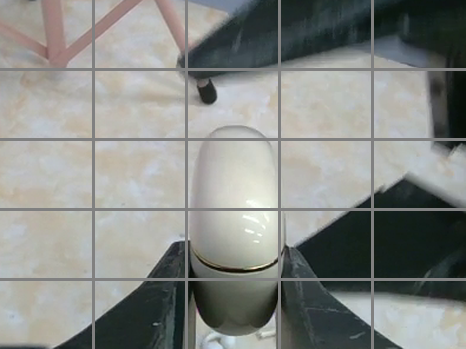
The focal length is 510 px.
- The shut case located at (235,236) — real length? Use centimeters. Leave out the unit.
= 5.3
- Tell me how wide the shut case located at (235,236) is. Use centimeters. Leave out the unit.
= 2.2
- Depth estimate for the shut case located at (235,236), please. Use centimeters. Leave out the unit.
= 11.2
